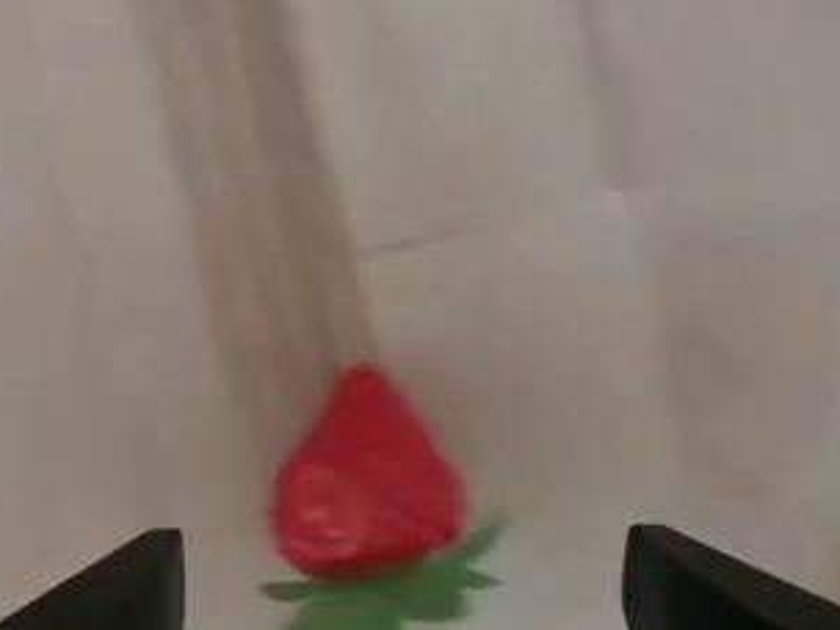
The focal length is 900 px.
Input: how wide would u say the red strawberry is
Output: 2.9 centimeters.
